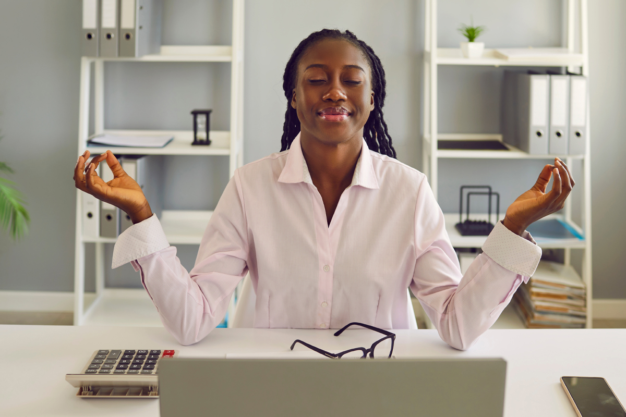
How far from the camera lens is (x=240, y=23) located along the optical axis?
8.27ft

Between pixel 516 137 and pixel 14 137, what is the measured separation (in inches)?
92.7

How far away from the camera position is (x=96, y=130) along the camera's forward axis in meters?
2.65

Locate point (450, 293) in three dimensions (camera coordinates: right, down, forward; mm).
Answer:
(277, 171, 1117)

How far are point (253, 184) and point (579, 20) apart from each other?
1.91 meters

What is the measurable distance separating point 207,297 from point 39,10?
83.1 inches

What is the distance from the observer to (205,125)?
99.3 inches

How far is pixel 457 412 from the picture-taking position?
1.90 ft

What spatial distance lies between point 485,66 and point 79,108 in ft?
6.24

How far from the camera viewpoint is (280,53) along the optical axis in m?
2.64

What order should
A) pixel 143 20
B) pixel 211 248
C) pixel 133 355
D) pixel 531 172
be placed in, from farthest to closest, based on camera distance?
pixel 531 172
pixel 143 20
pixel 211 248
pixel 133 355

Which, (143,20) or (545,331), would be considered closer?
(545,331)

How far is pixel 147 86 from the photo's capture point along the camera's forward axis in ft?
8.75

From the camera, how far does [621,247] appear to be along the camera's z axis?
2783 mm

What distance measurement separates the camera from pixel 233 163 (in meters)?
2.41

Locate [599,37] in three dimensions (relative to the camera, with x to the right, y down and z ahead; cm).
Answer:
(133, -80, 259)

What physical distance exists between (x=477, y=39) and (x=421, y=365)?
232 centimetres

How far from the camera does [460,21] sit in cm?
260

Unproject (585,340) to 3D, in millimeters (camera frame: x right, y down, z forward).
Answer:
(535, 259, 1094)

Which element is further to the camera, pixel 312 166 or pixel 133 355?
pixel 312 166

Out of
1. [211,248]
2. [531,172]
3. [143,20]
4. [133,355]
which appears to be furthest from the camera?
[531,172]

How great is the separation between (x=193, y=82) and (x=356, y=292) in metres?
1.79
